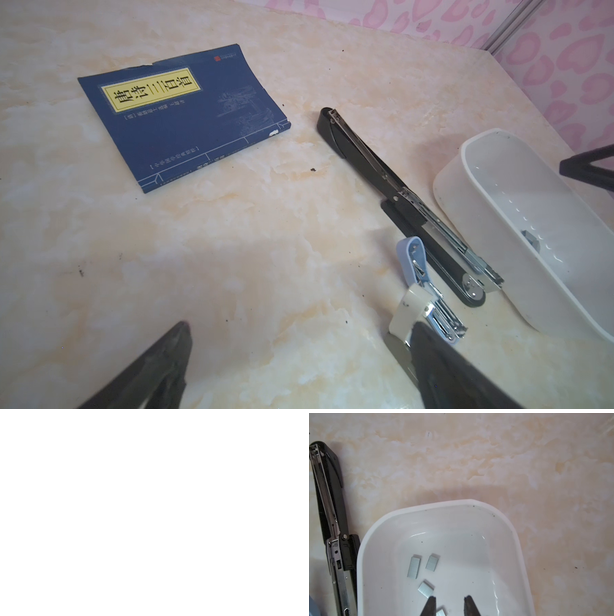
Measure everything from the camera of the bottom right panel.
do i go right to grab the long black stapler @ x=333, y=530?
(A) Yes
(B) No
B

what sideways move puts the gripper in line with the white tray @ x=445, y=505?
left by 0.2 centimeters

